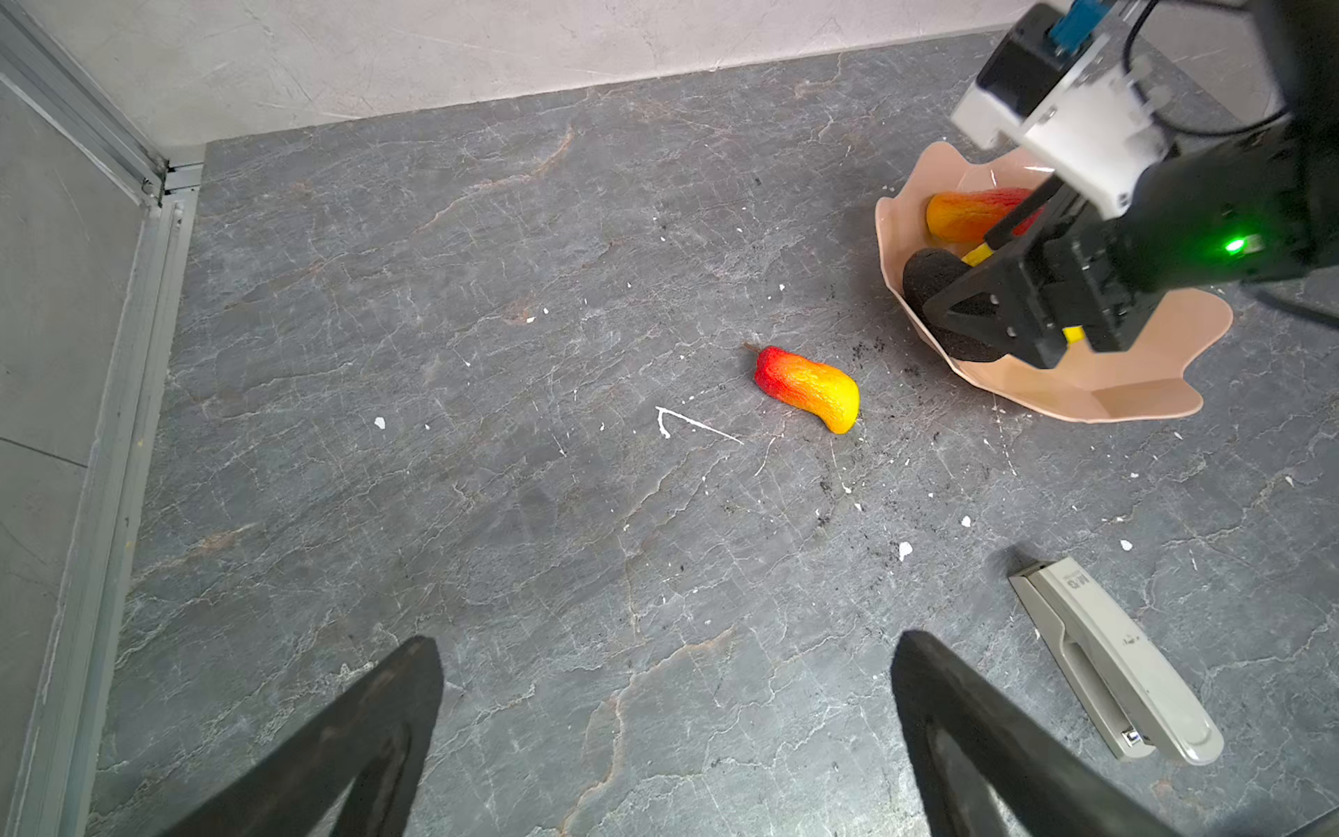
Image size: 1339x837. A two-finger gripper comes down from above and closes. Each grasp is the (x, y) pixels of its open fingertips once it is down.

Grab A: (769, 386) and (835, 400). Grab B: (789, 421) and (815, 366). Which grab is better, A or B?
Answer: B

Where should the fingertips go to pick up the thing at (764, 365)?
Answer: [[775, 430], [829, 356]]

